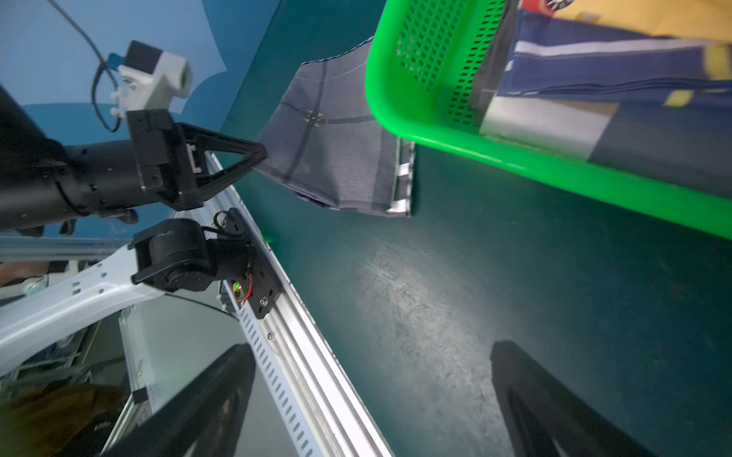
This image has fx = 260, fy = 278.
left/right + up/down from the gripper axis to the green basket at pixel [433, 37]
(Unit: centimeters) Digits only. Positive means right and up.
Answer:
(6.7, 12.7)
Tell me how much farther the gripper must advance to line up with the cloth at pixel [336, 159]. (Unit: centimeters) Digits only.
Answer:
29.8
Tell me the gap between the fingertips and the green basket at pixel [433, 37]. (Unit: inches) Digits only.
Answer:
11.3
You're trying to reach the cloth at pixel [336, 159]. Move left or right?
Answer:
left
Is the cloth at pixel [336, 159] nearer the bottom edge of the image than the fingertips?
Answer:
no
